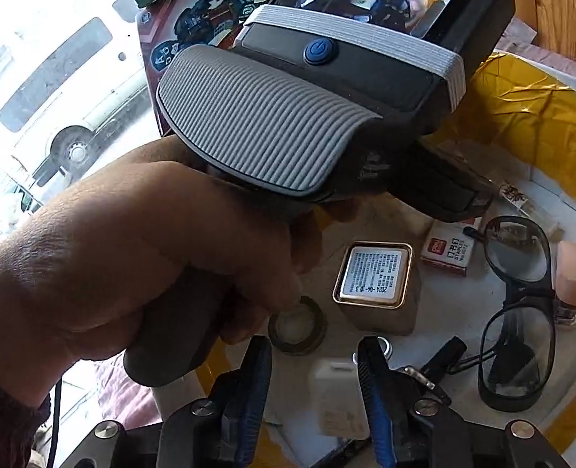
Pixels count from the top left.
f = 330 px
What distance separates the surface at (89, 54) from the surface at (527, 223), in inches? About 179.2 inches, straight-line.
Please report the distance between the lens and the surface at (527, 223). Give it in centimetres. Depth: 21.1 centimetres.
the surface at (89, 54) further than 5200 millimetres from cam no
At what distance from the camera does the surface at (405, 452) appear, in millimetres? Estimated at 59 millimetres.
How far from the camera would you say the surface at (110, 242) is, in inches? The camera is 3.0 inches from the surface at (110, 242).
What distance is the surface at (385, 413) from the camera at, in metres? Depth: 0.072 metres.
